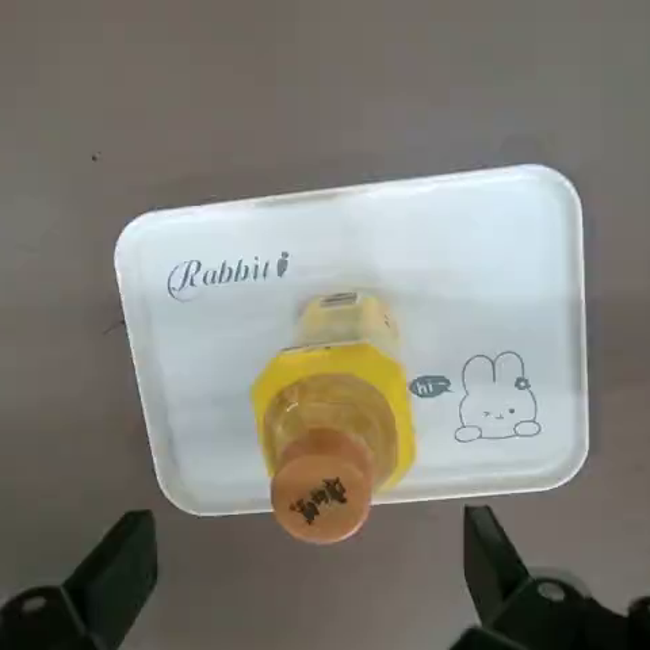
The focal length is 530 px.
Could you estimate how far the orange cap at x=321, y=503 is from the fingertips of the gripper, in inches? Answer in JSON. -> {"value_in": 0.3}
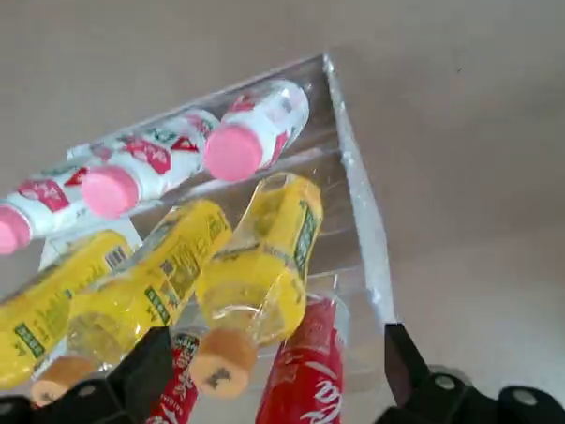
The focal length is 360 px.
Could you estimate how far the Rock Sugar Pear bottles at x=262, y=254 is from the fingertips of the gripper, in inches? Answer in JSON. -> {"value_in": 2.6}
